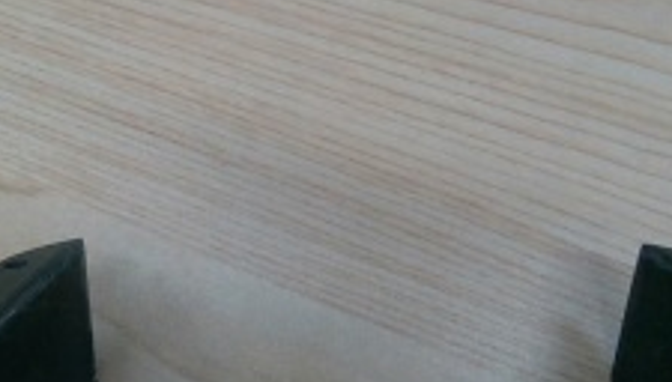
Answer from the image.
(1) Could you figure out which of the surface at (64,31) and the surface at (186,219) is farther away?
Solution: The surface at (64,31).
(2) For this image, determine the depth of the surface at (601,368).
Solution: Close to 10.3 cm.
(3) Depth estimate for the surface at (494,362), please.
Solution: Around 10.2 cm.
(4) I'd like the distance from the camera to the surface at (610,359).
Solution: It's about 10.4 cm away.
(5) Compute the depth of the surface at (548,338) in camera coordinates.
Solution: 10.5 cm, roughly.
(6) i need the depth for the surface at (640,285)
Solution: Roughly 8.6 cm from the viewpoint.
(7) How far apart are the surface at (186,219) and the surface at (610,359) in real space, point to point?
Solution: Roughly 7.4 cm in a straight line.
